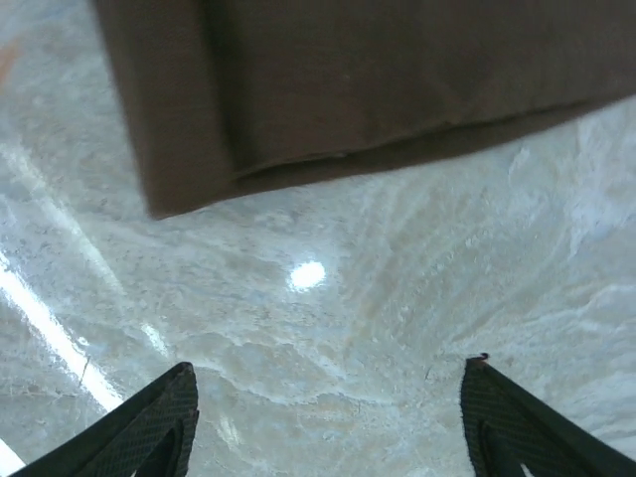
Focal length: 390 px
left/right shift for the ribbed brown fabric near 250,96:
3.7 cm to the left
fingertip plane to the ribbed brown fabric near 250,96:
12.8 cm
